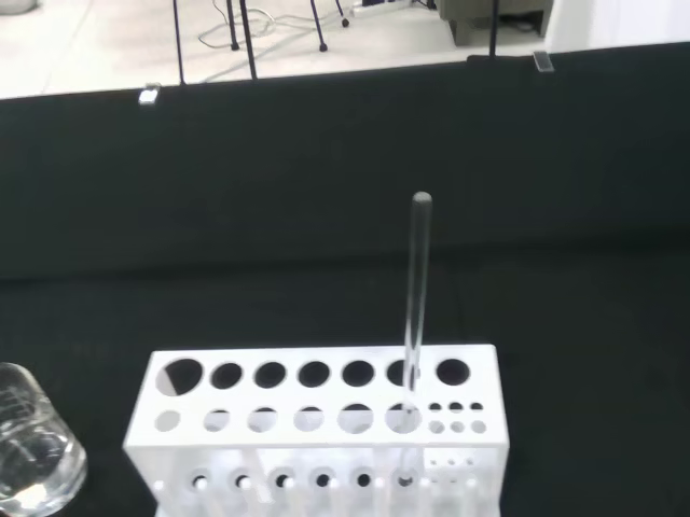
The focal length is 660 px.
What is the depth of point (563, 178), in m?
0.670
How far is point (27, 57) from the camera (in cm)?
255.0
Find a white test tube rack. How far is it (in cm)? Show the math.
Location: (323, 415)
Endpoints: (127, 430), (507, 430)
Apparent size = 507 - 127 = 380 px
Actual size: about 22.7 cm
Depth = focal length * actual size / apparent size = 660 * 22.7 / 380 = 39.4 cm
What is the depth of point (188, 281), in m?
0.611
